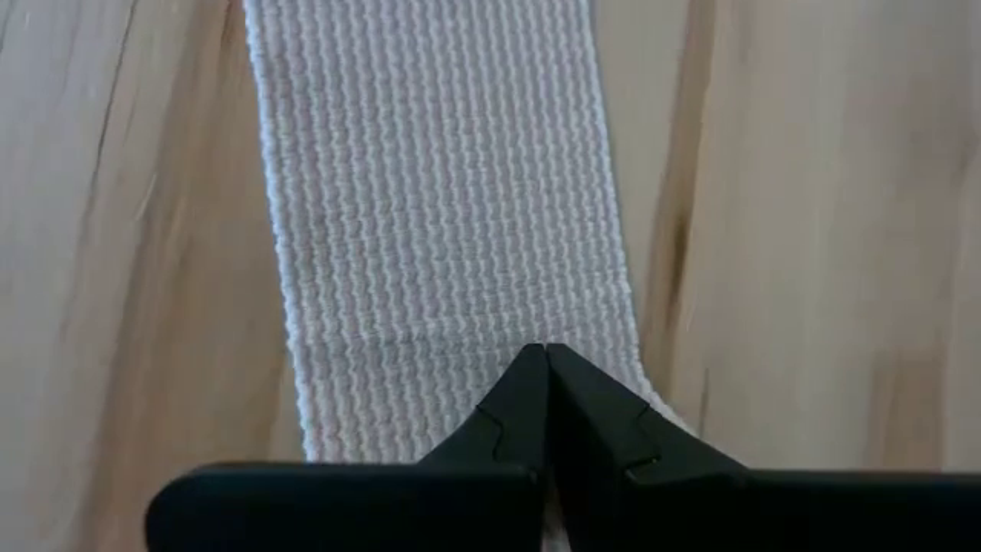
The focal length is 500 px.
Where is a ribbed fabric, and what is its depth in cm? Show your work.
Location: (437, 152)
Endpoints: (276, 239), (612, 185)
Size in pixels = √((612 - 276)² + (239 - 185)²) = 340 px
Actual size ≈ 7.3 cm
Depth = focal length · actual size / size in pixels = 500 · 7.3 / 340 = 10.7 cm
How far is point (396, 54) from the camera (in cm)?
10.3
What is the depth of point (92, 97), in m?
0.089
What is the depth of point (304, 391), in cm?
9.6
